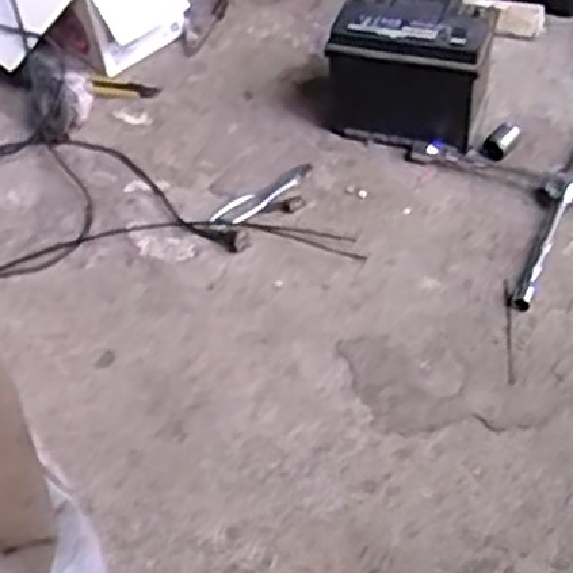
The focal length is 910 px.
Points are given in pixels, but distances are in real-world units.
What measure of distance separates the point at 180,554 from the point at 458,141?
2.827ft

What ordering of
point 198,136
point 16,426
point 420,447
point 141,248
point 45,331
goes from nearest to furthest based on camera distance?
point 16,426
point 420,447
point 45,331
point 141,248
point 198,136

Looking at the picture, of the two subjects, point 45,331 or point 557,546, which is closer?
point 557,546

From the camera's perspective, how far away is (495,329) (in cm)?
129.5

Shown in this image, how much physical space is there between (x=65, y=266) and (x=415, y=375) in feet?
1.934

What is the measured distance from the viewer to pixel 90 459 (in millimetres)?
1206

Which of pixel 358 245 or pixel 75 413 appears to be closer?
pixel 75 413

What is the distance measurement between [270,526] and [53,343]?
0.432 m

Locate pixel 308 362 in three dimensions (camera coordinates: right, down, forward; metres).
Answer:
(0.031, 0.108, 1.293)

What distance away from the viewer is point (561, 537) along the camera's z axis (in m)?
1.048

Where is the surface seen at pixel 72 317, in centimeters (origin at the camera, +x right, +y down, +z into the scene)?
(-31.4, 4.7, 136.4)

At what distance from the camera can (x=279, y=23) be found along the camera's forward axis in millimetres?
1908

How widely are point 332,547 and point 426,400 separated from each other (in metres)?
0.250

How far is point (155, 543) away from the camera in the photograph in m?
1.095

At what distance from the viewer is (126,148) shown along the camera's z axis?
1.714 meters

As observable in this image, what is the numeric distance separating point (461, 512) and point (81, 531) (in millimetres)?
485

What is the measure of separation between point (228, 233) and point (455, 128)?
425 mm

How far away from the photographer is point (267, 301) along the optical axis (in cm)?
138.9

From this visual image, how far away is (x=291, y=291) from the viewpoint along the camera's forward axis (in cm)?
140.8

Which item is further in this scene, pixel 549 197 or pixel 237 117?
pixel 237 117

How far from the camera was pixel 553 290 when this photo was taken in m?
1.326

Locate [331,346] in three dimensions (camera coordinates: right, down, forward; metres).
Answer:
(0.064, 0.086, 1.301)

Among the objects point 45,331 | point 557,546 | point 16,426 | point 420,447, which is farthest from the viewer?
point 45,331
